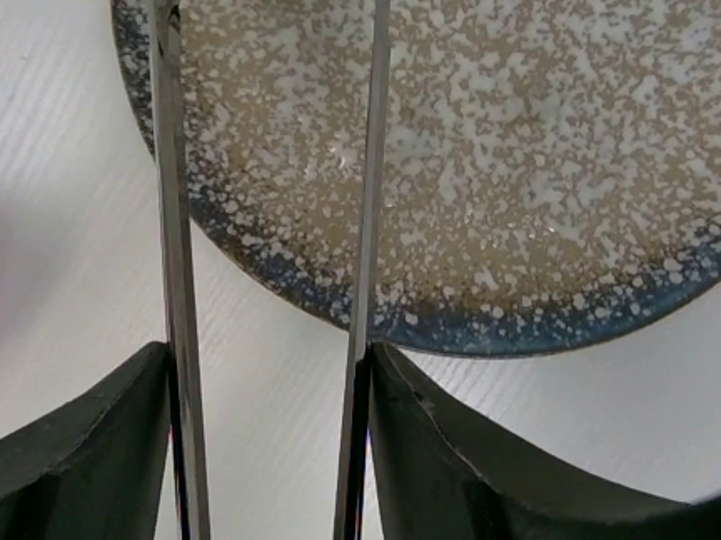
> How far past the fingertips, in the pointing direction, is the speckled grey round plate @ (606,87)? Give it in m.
approx. 0.127 m
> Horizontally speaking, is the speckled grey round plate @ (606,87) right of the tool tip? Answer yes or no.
yes
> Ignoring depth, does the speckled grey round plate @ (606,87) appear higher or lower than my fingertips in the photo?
higher
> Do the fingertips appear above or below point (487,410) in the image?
above
